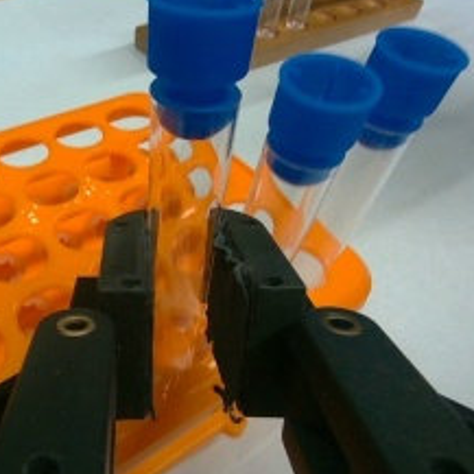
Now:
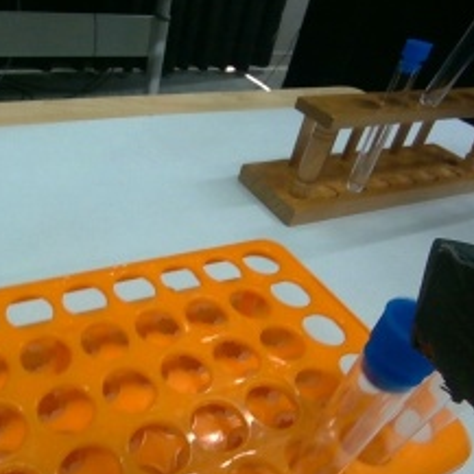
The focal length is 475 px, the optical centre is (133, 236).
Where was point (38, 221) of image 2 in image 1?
out of view
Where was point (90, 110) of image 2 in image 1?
out of view
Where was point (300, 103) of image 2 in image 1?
out of view
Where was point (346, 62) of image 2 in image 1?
out of view
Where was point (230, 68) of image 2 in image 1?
out of view
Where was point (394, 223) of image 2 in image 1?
hidden
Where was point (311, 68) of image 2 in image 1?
out of view
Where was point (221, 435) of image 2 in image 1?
hidden
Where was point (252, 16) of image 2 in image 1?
out of view
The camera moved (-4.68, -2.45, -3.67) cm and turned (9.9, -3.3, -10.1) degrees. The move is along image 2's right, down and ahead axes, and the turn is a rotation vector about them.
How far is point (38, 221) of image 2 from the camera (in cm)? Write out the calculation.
In image 1: out of view, so can't triangulate
Depth: about 31.0 cm
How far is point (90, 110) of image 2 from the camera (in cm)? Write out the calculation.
In image 1: out of view, so can't triangulate
Depth: about 51.4 cm
